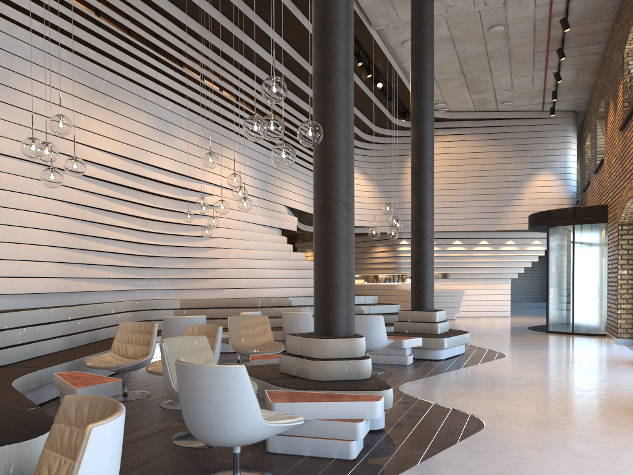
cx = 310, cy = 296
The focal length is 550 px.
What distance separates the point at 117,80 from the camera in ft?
23.5

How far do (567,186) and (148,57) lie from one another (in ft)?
42.2

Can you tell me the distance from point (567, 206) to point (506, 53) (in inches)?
231

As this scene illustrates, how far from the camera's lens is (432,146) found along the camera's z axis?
29.1ft

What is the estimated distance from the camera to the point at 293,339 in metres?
4.91

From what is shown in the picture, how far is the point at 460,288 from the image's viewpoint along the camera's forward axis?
17819 millimetres

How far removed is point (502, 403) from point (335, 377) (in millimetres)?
1827

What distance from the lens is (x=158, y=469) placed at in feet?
11.5

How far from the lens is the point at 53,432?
2.10 m

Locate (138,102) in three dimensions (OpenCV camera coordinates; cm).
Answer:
(-238, -268, 753)

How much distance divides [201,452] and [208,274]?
602 centimetres

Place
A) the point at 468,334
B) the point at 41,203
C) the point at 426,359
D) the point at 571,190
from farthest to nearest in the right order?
the point at 571,190 > the point at 468,334 > the point at 426,359 > the point at 41,203

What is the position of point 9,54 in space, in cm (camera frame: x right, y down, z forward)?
(-313, -252, 568)

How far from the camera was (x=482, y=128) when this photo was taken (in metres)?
16.2

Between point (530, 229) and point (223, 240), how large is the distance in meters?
8.06

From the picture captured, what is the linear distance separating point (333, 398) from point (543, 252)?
1561 cm

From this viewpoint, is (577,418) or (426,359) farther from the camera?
(426,359)

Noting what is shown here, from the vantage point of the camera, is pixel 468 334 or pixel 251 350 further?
pixel 468 334

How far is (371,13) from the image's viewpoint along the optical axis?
9.79 meters

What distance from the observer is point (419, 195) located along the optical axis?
8.86 m

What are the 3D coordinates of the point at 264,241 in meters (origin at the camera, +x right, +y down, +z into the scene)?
(-0.90, -1.09, 10.84)

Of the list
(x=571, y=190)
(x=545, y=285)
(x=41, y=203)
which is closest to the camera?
(x=41, y=203)

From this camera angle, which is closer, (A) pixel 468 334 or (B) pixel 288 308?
(A) pixel 468 334
